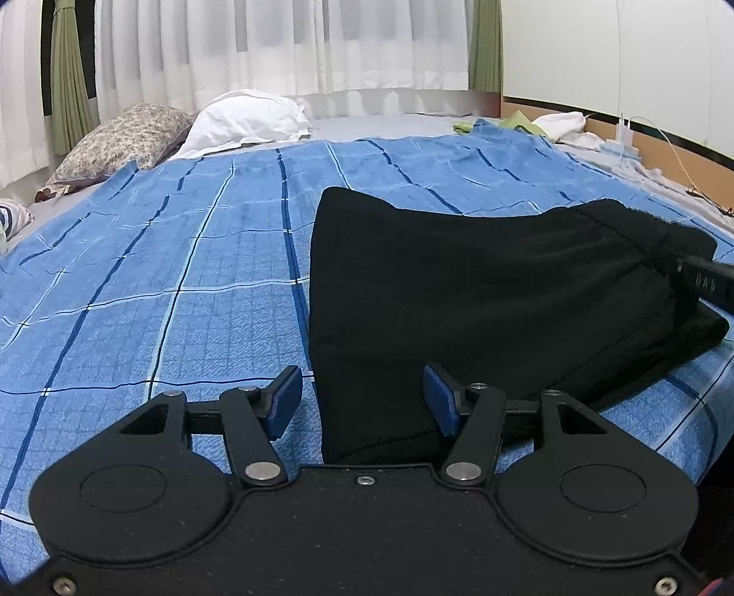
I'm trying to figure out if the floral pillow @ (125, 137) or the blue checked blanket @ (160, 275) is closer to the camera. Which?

The blue checked blanket.

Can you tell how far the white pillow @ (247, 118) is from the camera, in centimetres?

95.8 centimetres.

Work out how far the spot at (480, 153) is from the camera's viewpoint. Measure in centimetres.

64.8 centimetres.

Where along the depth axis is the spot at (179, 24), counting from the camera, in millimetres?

1080 millimetres.

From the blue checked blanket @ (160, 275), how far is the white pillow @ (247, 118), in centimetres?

87.4 centimetres.

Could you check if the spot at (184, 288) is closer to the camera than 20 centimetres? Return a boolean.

False

